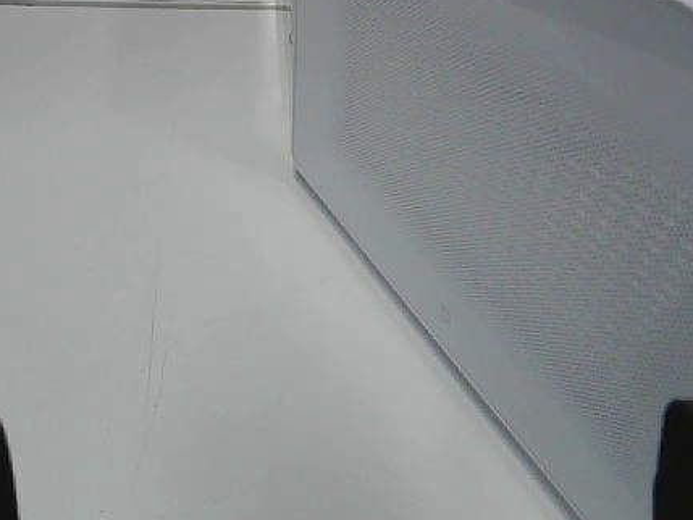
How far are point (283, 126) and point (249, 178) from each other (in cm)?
6.0

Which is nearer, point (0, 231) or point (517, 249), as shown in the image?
point (517, 249)

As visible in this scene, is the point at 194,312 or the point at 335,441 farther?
the point at 194,312

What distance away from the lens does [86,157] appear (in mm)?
551

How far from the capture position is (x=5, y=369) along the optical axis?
0.436 metres

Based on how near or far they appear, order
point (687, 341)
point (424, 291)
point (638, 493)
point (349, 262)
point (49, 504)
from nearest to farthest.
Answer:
point (687, 341)
point (638, 493)
point (49, 504)
point (424, 291)
point (349, 262)

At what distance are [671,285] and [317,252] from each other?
25.5cm

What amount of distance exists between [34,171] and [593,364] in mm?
387

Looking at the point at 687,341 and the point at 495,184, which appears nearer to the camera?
the point at 687,341

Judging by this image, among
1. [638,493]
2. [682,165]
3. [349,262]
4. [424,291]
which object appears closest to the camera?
[682,165]

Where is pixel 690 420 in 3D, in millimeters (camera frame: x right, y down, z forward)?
(47, 22, 111)

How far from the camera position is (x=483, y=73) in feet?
1.091

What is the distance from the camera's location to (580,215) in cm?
31.3

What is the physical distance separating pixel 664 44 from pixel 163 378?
30.4cm

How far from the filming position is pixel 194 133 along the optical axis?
1.882 ft

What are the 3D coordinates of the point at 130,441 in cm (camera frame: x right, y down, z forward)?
(-11.2, 9.4, 41.3)

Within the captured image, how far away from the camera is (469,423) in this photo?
43.1 centimetres

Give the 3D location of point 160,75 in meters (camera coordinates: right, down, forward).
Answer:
(-0.145, -0.144, 0.618)

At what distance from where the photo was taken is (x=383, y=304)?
18.91 inches

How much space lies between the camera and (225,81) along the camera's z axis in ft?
2.020

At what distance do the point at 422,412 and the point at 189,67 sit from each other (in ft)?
1.134

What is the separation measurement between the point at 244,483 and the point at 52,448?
100 mm

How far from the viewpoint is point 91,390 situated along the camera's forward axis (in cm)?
43.1
